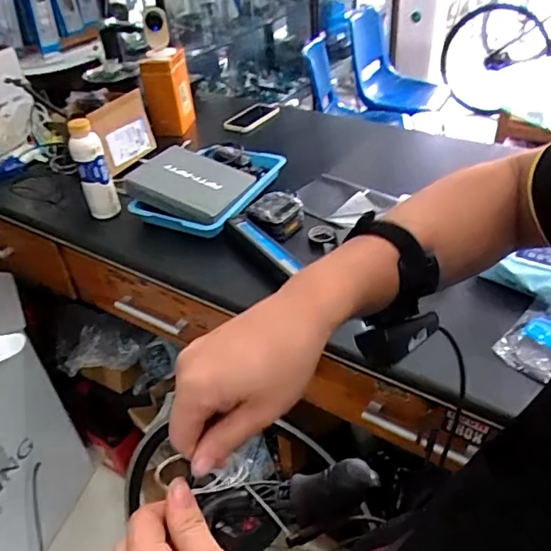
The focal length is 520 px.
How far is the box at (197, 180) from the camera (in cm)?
107.4
